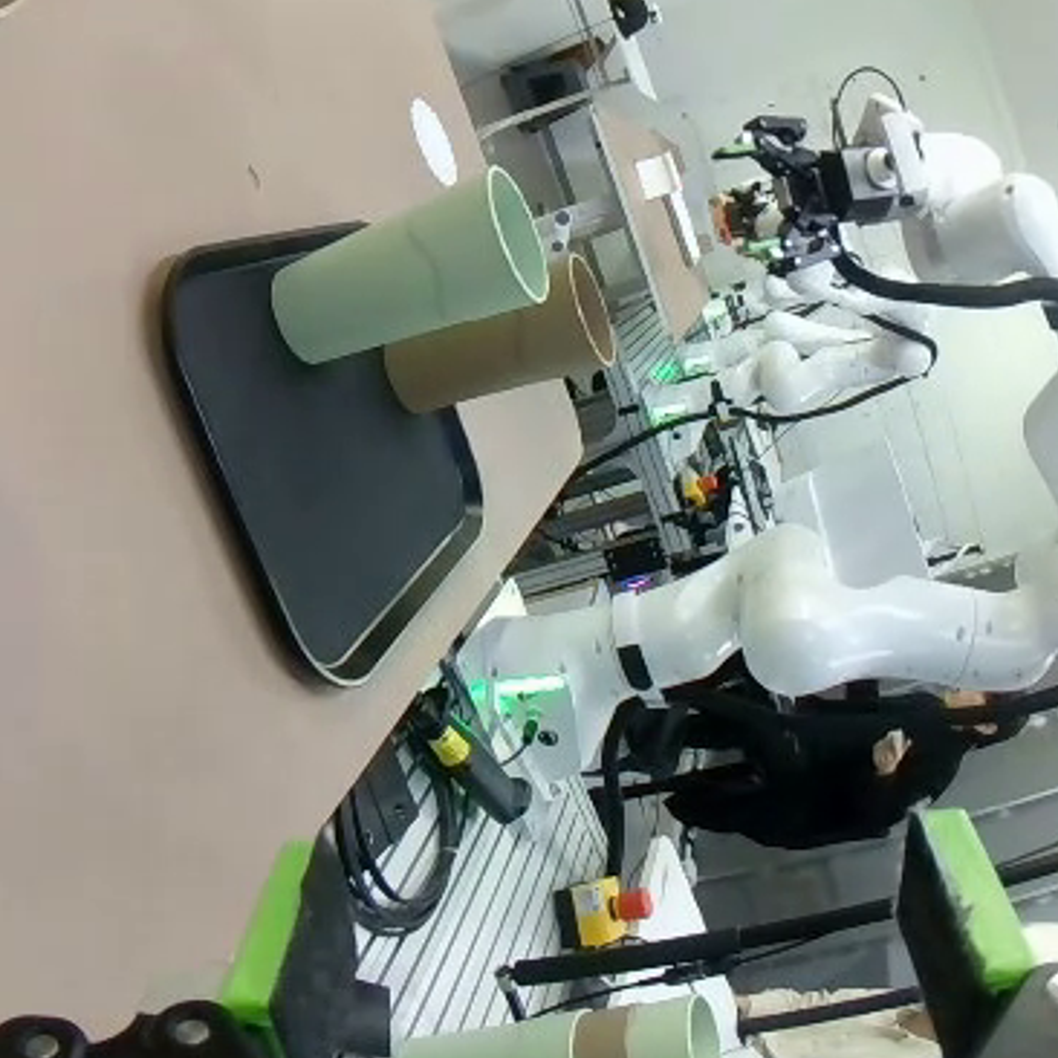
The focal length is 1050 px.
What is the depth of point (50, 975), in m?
0.322
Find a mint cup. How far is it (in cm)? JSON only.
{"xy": [455, 258], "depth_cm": 58.2}
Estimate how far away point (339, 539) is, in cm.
63.3
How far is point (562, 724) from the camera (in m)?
1.120
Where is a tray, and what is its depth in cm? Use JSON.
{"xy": [351, 495], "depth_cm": 66.4}
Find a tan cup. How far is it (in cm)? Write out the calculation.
Location: (565, 336)
Edge pixels: (402, 404), (604, 303)
Span in pixels = sqrt((604 - 402)**2 + (404 - 303)**2) = 226 px
Real span ~ 16.8 cm
Depth = focal length * real span / span in pixels = 1050 * 16.8 / 226 = 78.1 cm
